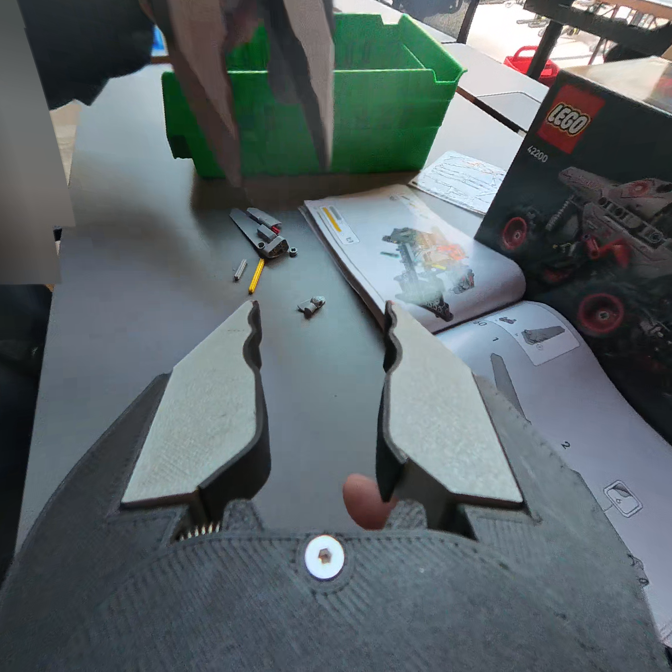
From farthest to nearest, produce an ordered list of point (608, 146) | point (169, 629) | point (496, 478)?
point (608, 146)
point (496, 478)
point (169, 629)

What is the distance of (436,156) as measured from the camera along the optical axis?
1.387 feet

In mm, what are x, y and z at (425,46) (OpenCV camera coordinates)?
(103, -337, 381)

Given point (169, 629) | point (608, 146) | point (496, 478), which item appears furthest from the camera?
point (608, 146)

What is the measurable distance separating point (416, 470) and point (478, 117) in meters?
0.595

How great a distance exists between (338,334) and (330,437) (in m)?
0.080

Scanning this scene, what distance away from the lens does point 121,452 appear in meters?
0.068

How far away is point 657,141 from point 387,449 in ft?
0.734

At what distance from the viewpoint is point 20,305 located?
23.8 centimetres

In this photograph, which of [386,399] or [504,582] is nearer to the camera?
[504,582]

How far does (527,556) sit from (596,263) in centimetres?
23.0

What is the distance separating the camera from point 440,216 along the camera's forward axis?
34.7 cm

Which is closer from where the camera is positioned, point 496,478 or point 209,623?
point 209,623

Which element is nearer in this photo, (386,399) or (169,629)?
(169,629)

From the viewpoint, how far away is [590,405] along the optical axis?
0.746ft

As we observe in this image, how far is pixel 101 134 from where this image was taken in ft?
1.325

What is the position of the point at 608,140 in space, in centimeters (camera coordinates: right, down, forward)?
(15.6, -11.2, 19.3)

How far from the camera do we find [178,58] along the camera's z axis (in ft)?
0.479

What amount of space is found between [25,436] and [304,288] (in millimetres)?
218

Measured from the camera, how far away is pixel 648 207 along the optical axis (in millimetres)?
187

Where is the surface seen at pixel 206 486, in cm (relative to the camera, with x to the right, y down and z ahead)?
(-2.5, 2.9, 6.2)

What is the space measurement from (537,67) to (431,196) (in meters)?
2.460

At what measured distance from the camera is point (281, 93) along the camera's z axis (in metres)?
0.215
